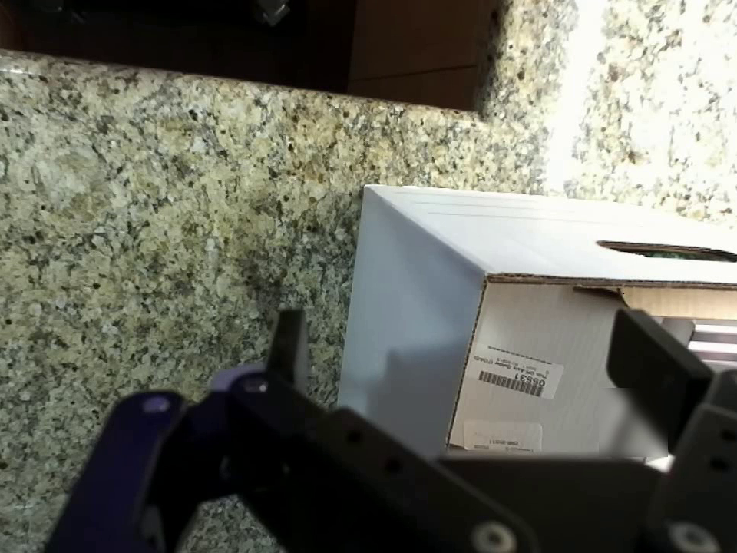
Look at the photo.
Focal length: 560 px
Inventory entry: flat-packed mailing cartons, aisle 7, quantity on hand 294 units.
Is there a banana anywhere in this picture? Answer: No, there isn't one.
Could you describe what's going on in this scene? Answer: A dark gripper reaches in from the bottom of the view, over a white cardboard box with printed labels on its side. The box sits on a speckled granite surface, with bright light falling at the upper right and a dark brown area beyond the edge at the top.
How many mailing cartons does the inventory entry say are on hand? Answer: The entry lists 294 units on hand.
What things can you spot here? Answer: I can see a white cardboard box with labels, a speckled granite surface, a dark gripper and a dark brown area at the top.
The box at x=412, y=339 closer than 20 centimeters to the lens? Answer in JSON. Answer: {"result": false}
